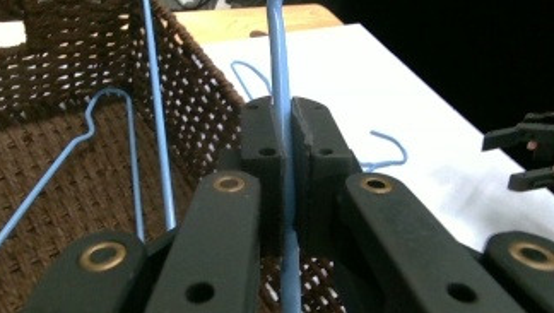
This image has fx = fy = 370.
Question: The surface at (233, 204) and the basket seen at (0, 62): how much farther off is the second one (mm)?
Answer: 196

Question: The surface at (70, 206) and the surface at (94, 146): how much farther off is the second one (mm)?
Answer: 42

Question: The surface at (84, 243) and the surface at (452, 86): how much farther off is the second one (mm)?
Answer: 1017

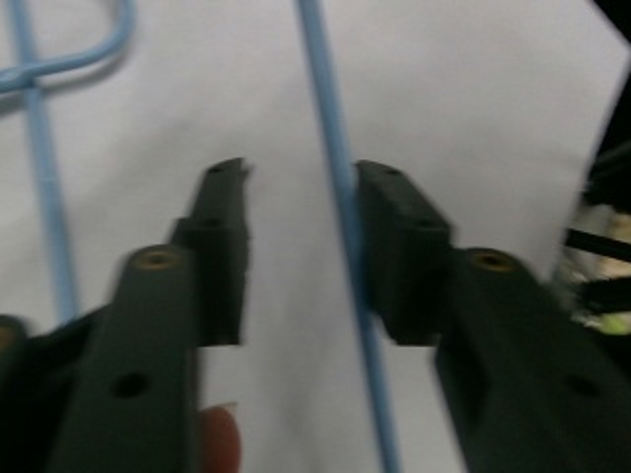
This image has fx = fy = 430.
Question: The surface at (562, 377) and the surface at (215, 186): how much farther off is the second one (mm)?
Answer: 41

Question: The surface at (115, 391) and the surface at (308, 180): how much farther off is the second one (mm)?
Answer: 114

